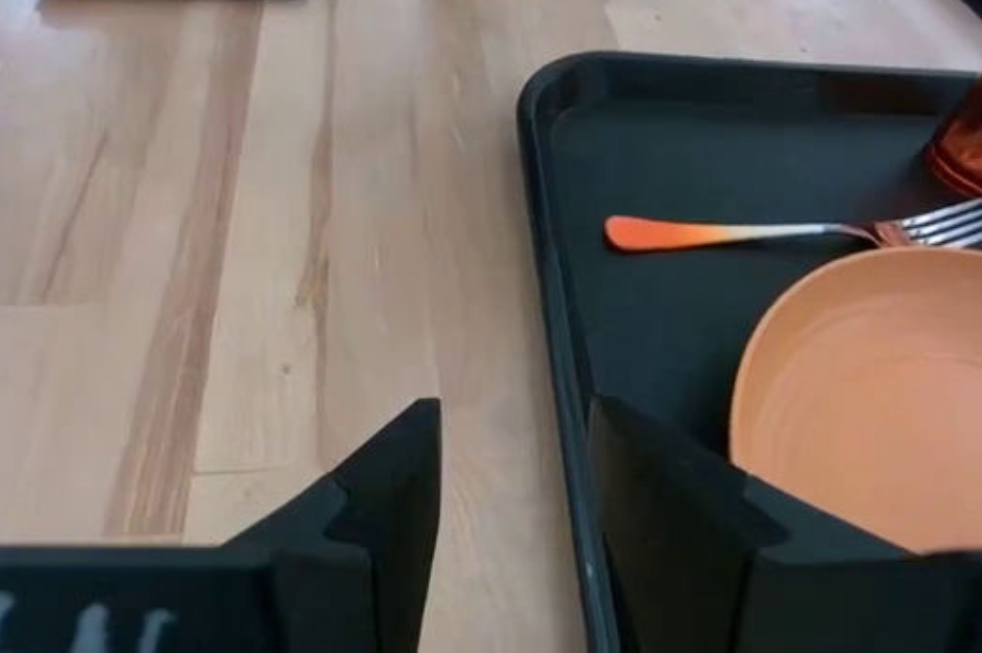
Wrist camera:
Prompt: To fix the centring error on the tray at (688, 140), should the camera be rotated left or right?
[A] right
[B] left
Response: [A] right

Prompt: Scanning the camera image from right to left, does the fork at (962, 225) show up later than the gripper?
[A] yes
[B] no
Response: [B] no

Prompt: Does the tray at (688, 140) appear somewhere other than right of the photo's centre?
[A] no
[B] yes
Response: [A] no

